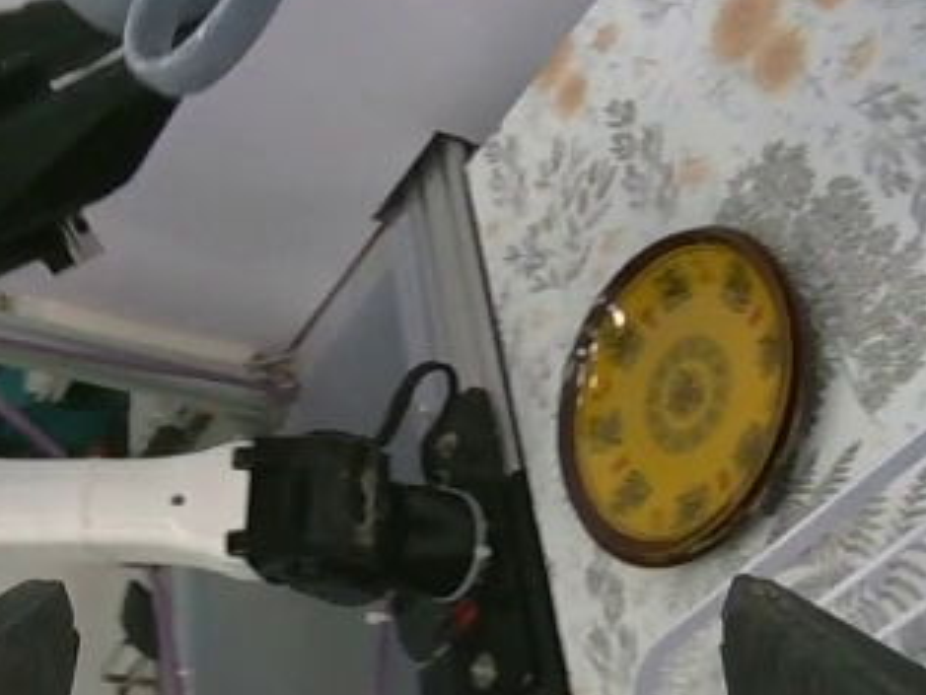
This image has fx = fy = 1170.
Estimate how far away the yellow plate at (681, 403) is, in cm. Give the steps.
True size ≈ 15.4 cm
Opposite edges: (653, 563), (714, 229)
Apparent size = √((714 − 653)² + (563 − 229)²) = 340 px
Distance = focal length × true size ÷ apparent size = 1170 × 15.4 ÷ 340 = 53.0 cm
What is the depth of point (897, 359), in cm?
45.1
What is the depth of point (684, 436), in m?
0.532
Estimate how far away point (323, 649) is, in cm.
83.6
